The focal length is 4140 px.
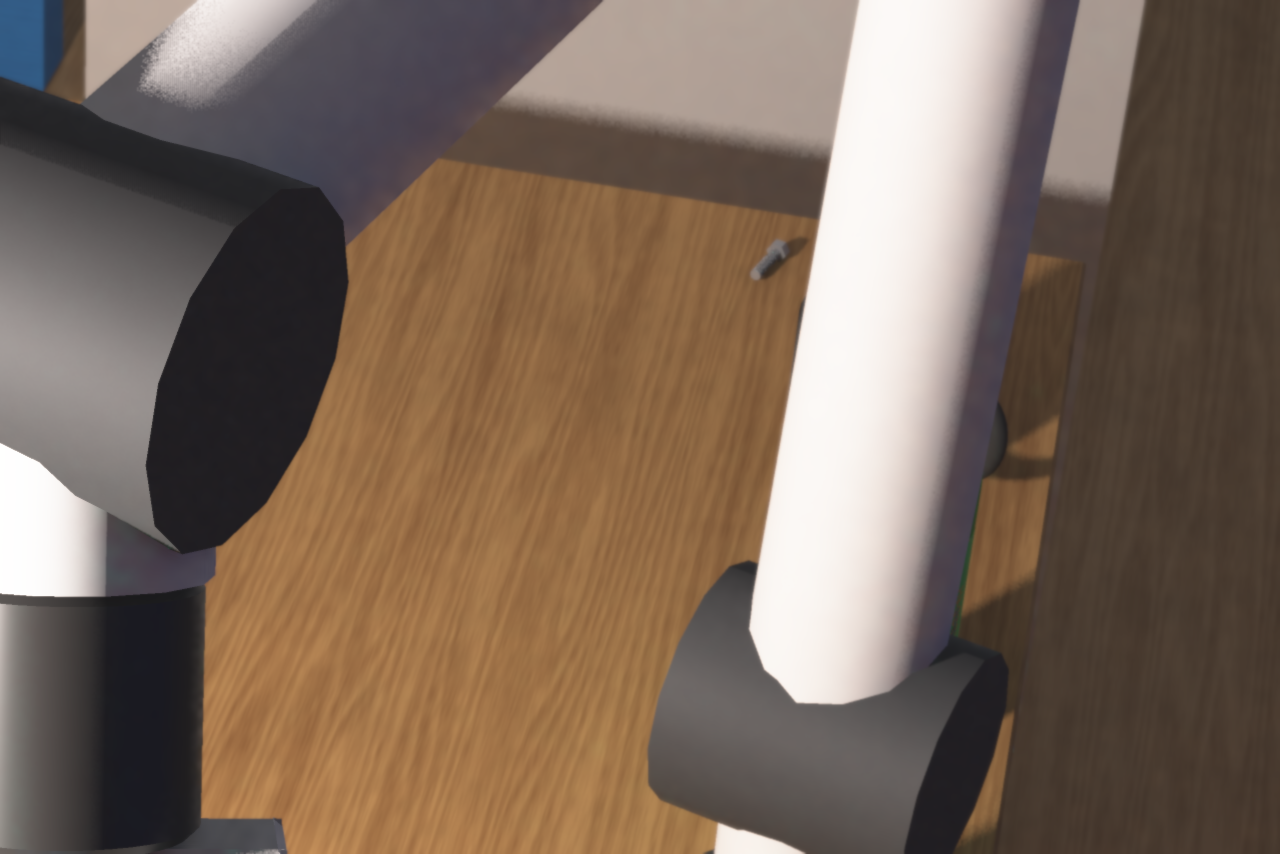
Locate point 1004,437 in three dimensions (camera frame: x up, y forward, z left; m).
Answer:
(-0.005, 1.919, -0.169)

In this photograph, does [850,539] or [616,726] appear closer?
[850,539]

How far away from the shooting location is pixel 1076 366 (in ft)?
8.166

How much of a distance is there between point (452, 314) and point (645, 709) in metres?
0.315

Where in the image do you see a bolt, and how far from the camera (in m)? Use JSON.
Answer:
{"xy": [772, 256], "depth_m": 2.112}

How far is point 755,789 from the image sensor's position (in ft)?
5.097

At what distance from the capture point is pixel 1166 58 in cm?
357.7

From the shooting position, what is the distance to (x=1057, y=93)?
4.743 ft

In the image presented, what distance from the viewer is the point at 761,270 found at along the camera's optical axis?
2.102 m

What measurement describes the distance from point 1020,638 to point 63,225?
3.047 ft

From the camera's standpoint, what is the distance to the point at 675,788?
1.577 metres

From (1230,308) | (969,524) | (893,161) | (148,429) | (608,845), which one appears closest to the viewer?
(148,429)

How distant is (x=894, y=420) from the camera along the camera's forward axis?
1.481 m

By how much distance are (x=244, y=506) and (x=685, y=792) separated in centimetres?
53.1

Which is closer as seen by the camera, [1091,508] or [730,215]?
[730,215]

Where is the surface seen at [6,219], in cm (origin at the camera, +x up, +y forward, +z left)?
(5.1, 102.2, 15.7)

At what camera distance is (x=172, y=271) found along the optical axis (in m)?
1.008

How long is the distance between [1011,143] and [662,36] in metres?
0.989
